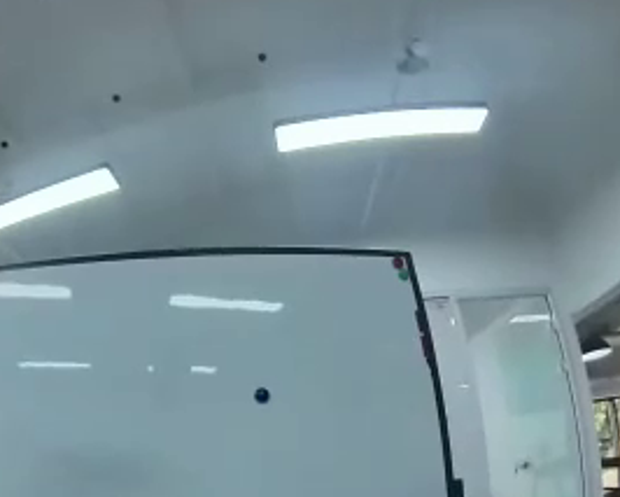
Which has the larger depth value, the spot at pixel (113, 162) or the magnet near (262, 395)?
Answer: spot at pixel (113, 162)
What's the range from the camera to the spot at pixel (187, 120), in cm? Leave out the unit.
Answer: 254.6
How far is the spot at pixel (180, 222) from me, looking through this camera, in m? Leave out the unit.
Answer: 3.230
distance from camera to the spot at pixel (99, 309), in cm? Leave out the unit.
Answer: 66.6
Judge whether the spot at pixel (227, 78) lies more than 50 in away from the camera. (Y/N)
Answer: Y
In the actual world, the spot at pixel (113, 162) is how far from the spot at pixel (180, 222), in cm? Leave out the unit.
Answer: 85.0
